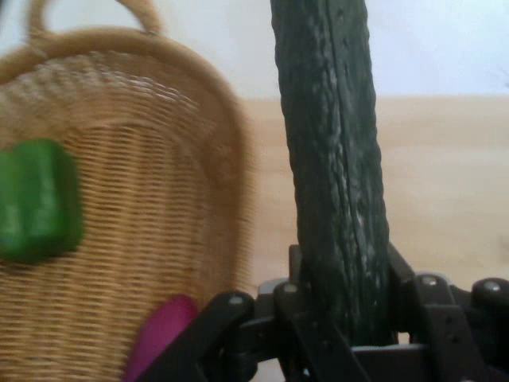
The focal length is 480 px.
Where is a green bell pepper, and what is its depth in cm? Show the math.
Position in the image: (35, 199)
Edge pixels: (41, 138), (41, 261)
Size in pixels = 261 - 138 = 123 px
Real size ≈ 9.0 cm
Distance = focal length · real size / size in pixels = 480 · 9.0 / 123 = 35.1 cm
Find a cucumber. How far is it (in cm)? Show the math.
Position in the image: (338, 184)
Edge pixels: (293, 176), (380, 167)
Size in pixels = √((380 - 293)² + (176 - 167)²) = 87 px
Real size ≈ 2.7 cm
Distance = focal length · real size / size in pixels = 480 · 2.7 / 87 = 14.9 cm
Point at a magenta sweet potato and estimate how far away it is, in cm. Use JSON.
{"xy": [159, 331], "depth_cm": 30.1}
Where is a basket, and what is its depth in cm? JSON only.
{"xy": [152, 238], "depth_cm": 37.6}
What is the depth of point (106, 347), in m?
0.345
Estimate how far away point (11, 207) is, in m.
0.327
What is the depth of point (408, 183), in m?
0.375
